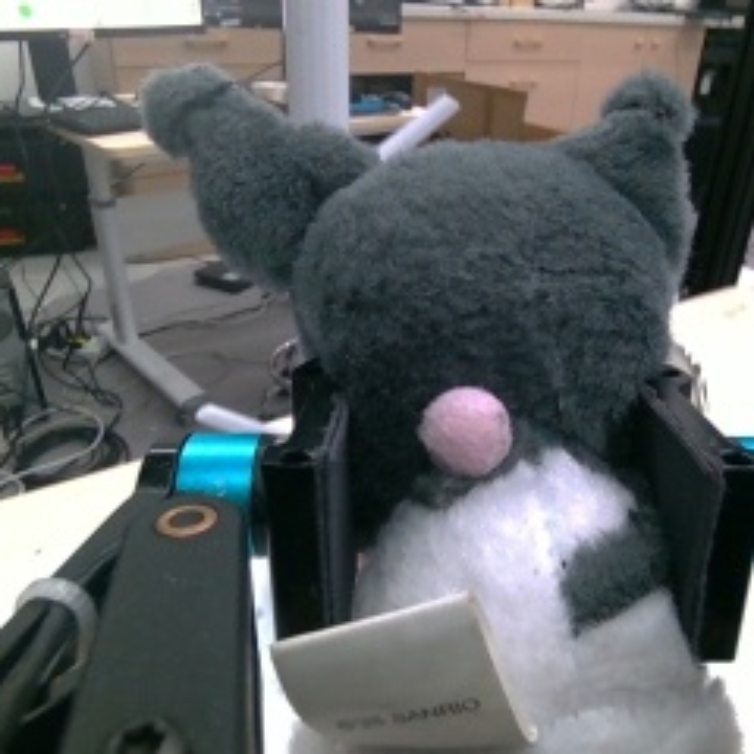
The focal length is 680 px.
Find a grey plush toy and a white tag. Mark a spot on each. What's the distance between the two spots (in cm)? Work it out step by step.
Grey plush toy: at (475, 262), depth ≈ 8.6 cm
White tag: at (391, 683), depth ≈ 6.8 cm
Difference across the image ≈ 4.6 cm
Depth difference = 8.6 - 6.8 = 1.8 cm
Straight-line distance = √(difference across the image² + depth difference²) = √(4.6² + 1.8²) = 4.9 cm
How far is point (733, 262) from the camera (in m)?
1.41
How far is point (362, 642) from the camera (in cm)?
6.7
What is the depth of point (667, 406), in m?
0.09
